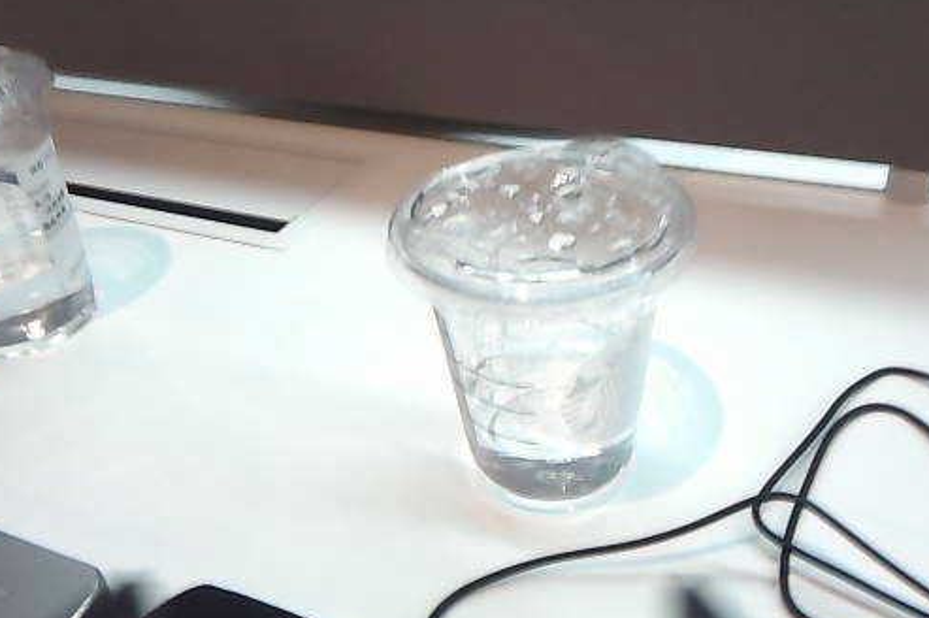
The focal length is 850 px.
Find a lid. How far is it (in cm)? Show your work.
Location: (575, 219)
Edges: (393, 249), (691, 202)
Apparent span = sqrt((691 - 393)^2 + (249 - 202)^2) = 302 px
Actual span: about 9.2 cm
Distance = focal length * actual span / apparent span = 850 * 9.2 / 302 = 25.9 cm
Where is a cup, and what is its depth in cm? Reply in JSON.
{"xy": [537, 251], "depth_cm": 25.3}
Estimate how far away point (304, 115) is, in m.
0.63
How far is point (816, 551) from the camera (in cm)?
28.0
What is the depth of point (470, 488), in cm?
31.3
